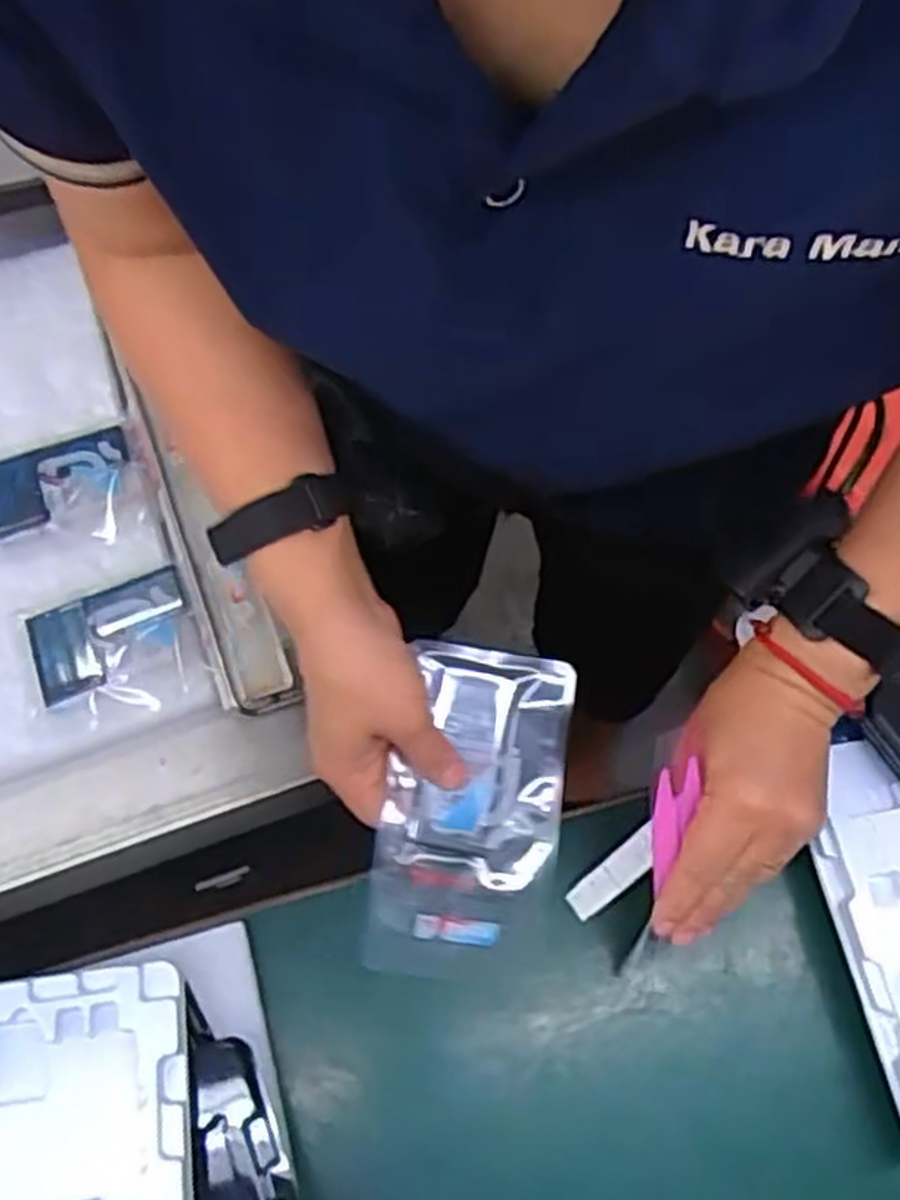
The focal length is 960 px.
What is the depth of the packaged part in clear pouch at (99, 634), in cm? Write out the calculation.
Edge pixels: (33, 665), (185, 608)
Actual size ≈ 9.8 cm
Apparent size = √((185 − 33)² + (665 − 608)²) = 162 px
Distance = focal length × actual size ÷ apparent size = 960 × 9.8 ÷ 162 = 58.1 cm
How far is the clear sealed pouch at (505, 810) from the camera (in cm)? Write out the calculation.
Edge pixels: (494, 650), (446, 978)
Actual size ≈ 17.3 cm
Apparent size = √((494 − 446)² + (978 − 650)²) = 331 px
Distance = focal length × actual size ÷ apparent size = 960 × 17.3 ÷ 331 = 50.2 cm
